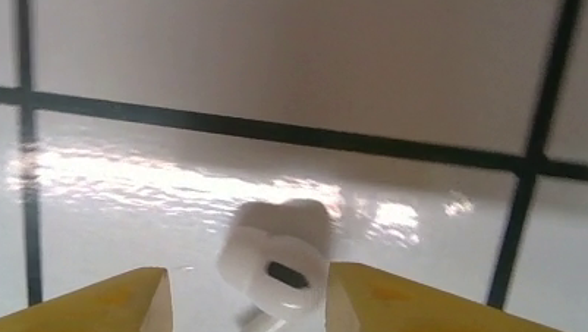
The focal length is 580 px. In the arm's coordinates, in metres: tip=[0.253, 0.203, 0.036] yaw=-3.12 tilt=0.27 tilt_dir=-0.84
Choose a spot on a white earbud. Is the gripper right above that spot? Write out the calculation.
White earbud: at (276, 269)
Where the gripper would land: (269, 216)
Offset right in the picture ~ 0.002 m
Offset up in the picture ~ -0.007 m
Picture right, in the arm's axes = (cos(yaw), sin(yaw)) = (cos(-3.12), sin(-3.12)) = (-1.000, -0.022)
Picture up, in the arm's axes = (-sin(yaw), cos(yaw)) = (0.022, -1.000)
Move = offset right * picture right + offset up * picture up = 0.002 * (-1.000, -0.022) + (-0.007) * (0.022, -1.000) = (-0.002, 0.007) m
Goal = tip + move = (0.253, 0.203) + (-0.002, 0.007) = (0.251, 0.210) m
Distance to move = sqrt((-0.002)**2 + 0.007**2) = 0.007 m
Lined up (within 0.02 m)? 0.007 < 0.02, so yes
